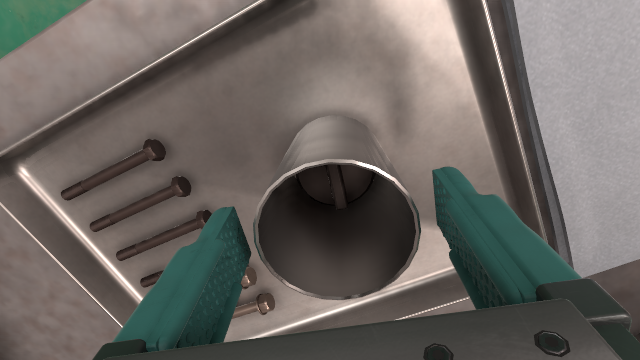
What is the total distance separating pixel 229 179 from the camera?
0.219m

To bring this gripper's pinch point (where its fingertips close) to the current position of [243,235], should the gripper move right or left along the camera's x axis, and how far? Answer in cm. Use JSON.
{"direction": "left", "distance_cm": 4.4}

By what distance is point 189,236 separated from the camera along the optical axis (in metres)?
0.239

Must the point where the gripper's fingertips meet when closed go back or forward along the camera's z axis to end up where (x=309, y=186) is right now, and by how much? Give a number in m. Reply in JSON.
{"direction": "forward", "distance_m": 0.044}

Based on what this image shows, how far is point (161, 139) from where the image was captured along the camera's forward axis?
209 millimetres

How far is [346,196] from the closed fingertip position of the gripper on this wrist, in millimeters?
38

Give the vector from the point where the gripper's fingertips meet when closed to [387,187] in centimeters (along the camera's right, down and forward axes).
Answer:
(3.0, -1.2, 2.9)

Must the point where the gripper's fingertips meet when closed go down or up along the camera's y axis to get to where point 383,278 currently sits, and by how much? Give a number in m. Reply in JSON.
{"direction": "down", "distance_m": 0.028}

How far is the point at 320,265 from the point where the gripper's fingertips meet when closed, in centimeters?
2.9

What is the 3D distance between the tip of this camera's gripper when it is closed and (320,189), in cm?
4.6

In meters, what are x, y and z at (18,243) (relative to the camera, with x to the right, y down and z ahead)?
(-0.233, 0.049, 0.252)

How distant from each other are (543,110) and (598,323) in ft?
0.514

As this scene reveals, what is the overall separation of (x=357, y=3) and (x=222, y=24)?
0.234ft

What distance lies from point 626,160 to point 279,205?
21.0 centimetres

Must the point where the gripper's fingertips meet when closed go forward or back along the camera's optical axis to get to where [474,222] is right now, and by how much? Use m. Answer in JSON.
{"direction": "back", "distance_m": 0.051}

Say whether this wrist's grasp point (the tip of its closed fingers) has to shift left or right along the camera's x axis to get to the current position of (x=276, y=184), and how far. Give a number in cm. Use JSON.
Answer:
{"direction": "left", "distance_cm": 2.4}

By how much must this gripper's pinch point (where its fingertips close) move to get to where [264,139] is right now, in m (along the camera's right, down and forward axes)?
(-0.042, -0.042, 0.054)

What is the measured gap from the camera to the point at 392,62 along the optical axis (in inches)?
7.28

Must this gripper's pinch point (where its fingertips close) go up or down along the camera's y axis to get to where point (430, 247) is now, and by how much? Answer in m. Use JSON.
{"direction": "down", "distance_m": 0.033}

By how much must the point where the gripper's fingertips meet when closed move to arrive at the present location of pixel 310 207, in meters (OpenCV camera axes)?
(-0.013, 0.001, 0.052)
